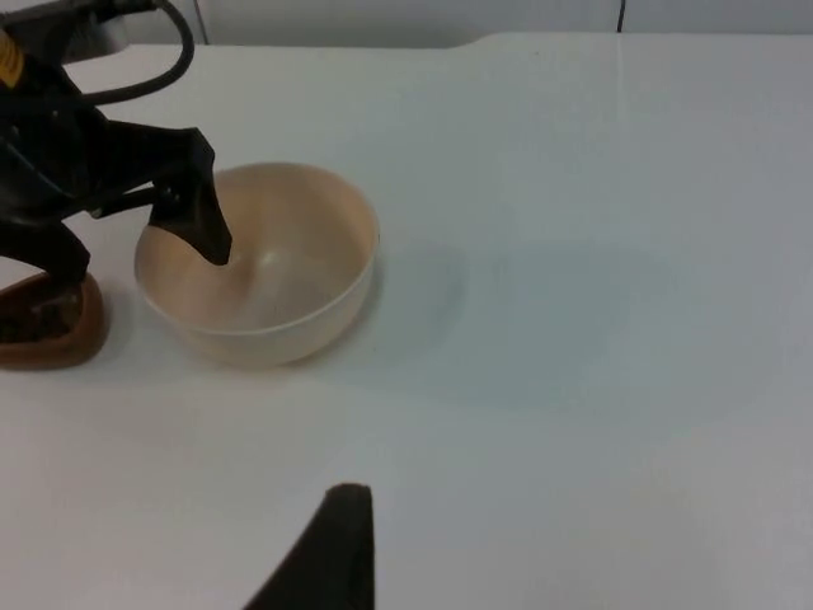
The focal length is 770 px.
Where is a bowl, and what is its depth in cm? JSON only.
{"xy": [292, 286], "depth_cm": 53.2}
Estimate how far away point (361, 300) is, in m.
0.47
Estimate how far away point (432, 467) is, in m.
0.43
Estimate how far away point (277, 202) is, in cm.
51.7
